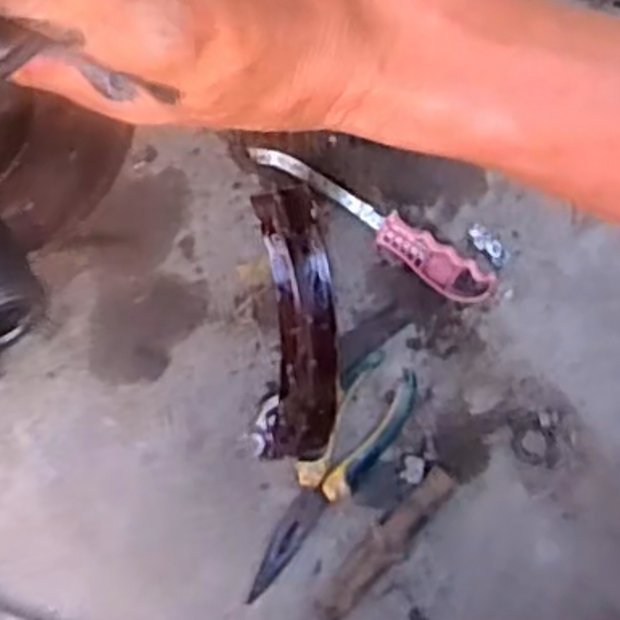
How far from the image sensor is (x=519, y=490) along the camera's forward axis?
2.310 feet

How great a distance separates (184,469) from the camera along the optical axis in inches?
28.50

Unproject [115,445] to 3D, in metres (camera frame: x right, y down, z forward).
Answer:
(-0.147, 0.099, 0.727)

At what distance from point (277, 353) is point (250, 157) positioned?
156mm

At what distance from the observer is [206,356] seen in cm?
72.9

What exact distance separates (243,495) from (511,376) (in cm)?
22.0

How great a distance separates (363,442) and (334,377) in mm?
53

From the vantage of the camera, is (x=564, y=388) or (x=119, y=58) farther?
(x=564, y=388)

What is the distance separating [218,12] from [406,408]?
497mm

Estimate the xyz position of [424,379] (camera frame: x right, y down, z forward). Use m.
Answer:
(0.087, 0.051, 0.721)

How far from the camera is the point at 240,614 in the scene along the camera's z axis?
2.328ft

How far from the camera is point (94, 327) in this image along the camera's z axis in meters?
0.74

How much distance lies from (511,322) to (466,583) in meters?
0.19

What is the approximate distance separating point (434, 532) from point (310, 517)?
0.09 meters

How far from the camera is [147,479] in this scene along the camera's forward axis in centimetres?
72.4

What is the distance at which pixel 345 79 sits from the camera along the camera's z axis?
27.8cm

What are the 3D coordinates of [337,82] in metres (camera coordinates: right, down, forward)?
(0.008, -0.069, 0.278)

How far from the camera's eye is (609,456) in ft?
2.33

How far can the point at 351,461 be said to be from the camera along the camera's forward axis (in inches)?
27.60

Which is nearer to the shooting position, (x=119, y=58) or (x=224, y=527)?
(x=119, y=58)
